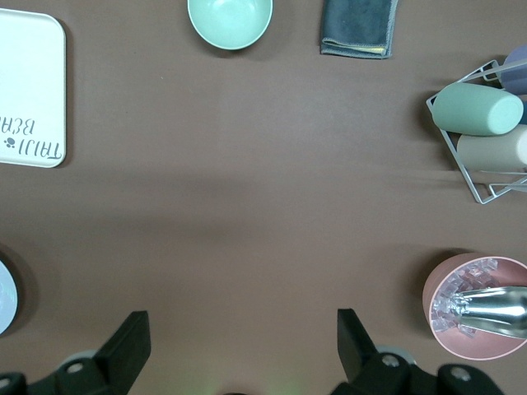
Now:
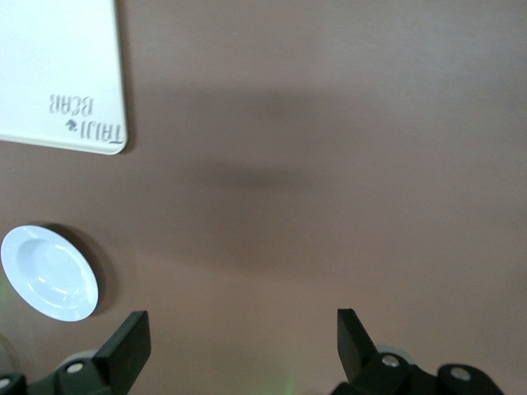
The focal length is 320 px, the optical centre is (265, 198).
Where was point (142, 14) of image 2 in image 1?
[88, 59]
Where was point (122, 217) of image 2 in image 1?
[51, 226]
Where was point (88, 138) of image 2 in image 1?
[26, 154]
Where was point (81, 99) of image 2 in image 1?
[22, 120]
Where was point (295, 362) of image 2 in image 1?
[211, 353]
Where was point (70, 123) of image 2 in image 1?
[9, 140]
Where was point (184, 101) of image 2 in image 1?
[119, 125]
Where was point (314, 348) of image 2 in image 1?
[226, 335]
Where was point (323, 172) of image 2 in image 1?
[227, 180]
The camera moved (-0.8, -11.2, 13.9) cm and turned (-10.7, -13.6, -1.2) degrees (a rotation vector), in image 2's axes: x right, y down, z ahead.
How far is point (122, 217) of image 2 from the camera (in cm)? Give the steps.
Same point in image 1: (51, 226)
Lens distortion: small
Without the rotation = (51, 226) rotated by (10.7, 13.6, 1.2) degrees = (147, 163)
Parallax in y = 163 - 217 = -54 px
Pixels from centre = 163 - 198 = -35 px
Depth = (focal length * move down - pixels from centre * move ahead) / parallax = (320 * (-11.2) - (-35) * 13.9) / (-54) = (-3584 - (-486.5)) / (-54) = -3097.5 / (-54) = 57.4 cm
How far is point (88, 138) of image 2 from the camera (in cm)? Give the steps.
Same point in image 1: (26, 154)
Lens distortion: small
Without the rotation = (26, 154) rotated by (10.7, 13.6, 1.2) degrees = (123, 97)
Parallax in y = 97 - 138 = -41 px
Pixels from centre = 97 - 198 = -101 px
Depth = (focal length * move down - pixels from centre * move ahead) / parallax = (320 * (-11.2) - (-101) * 13.9) / (-41) = (-3584 - (-1403.9)) / (-41) = -2180.1 / (-41) = 53.2 cm
